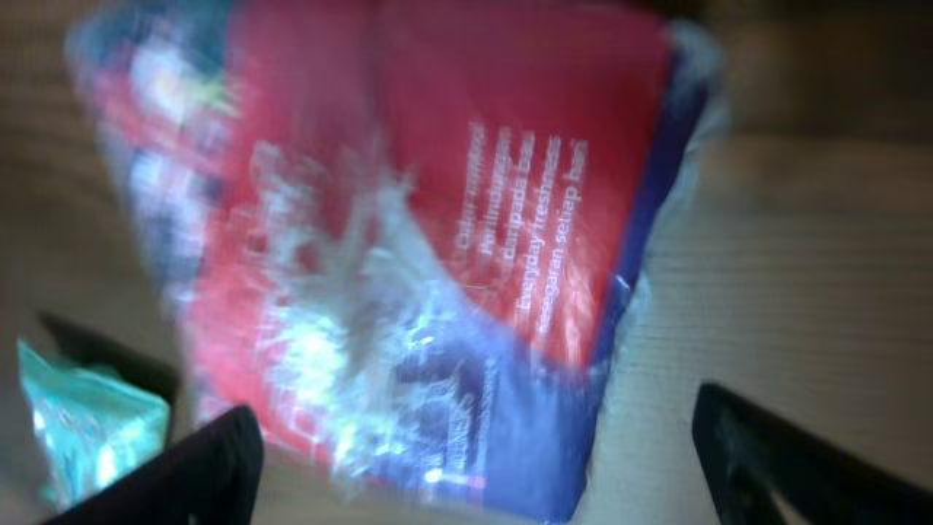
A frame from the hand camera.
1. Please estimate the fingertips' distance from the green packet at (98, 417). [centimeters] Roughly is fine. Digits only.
23
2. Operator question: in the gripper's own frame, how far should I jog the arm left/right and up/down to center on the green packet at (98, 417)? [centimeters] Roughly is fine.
left 18; down 10
